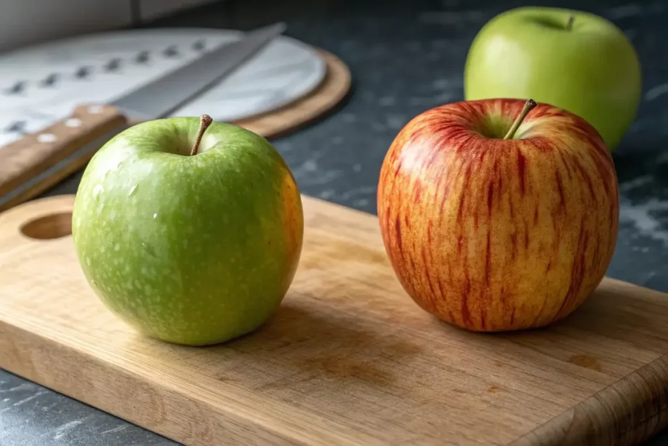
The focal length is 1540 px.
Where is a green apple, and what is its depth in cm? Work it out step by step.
Position in the image: (188, 229)
Opposite edges: (88, 165), (284, 291)
Size in pixels = sqrt((284 - 88)^2 + (291 - 165)^2) = 233 px
True size: about 7.8 cm
Distance = focal length * true size / size in pixels = 1540 * 7.8 / 233 = 51.6 cm
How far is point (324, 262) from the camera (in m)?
0.59
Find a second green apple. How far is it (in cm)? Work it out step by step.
Position in the image: (559, 65)
Opposite edges: (472, 43), (640, 88)
Size in pixels = sqrt((640 - 472)^2 + (88 - 43)^2) = 174 px
True size: about 7.8 cm
Distance = focal length * true size / size in pixels = 1540 * 7.8 / 174 = 69.0 cm
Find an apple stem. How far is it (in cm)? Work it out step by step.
Position in the image: (201, 132)
Opposite edges: (192, 156), (207, 115)
Size in pixels = sqrt((207 - 192)^2 + (156 - 115)^2) = 44 px
True size: about 1.5 cm
Distance = focal length * true size / size in pixels = 1540 * 1.5 / 44 = 52.5 cm
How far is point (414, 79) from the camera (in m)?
0.88
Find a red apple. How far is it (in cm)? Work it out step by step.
Position in the image: (500, 211)
Opposite edges: (379, 191), (616, 231)
Size in pixels = sqrt((616 - 379)^2 + (231 - 191)^2) = 240 px
True size: about 8.1 cm
Distance = focal length * true size / size in pixels = 1540 * 8.1 / 240 = 52.0 cm
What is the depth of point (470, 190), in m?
0.51
